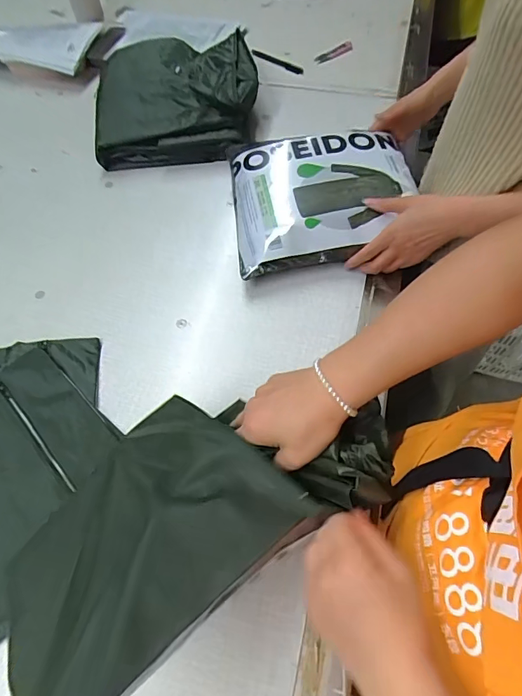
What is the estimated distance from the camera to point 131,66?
77.7 cm

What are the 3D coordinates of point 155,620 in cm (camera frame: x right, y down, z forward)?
(-6.6, 17.1, 26.5)

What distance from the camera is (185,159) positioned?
74.6 cm

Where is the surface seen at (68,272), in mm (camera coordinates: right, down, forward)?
(-292, -114, 639)

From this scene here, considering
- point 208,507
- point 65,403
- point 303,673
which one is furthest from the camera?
point 65,403

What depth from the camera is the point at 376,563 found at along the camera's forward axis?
287 millimetres

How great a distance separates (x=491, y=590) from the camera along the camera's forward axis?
23.8 centimetres

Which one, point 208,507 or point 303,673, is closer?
point 208,507

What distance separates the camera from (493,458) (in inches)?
13.36

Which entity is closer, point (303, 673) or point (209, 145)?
point (303, 673)

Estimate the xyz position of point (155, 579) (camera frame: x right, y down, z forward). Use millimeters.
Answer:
(-71, 155, 282)

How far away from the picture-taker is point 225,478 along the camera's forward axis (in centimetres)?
33.5

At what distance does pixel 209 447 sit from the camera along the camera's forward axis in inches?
14.03

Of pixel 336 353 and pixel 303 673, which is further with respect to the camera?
pixel 303 673

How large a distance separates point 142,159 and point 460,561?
29.23 inches

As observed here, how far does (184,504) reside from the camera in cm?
31.8

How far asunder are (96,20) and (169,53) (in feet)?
1.114

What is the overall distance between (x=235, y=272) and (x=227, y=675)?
47.0 cm

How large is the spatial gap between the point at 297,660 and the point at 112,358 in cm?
39.9

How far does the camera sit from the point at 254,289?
0.606m

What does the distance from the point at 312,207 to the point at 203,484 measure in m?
0.412

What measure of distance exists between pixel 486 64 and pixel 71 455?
2.115ft

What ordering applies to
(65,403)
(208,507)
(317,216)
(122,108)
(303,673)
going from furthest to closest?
(122,108) → (317,216) → (65,403) → (303,673) → (208,507)
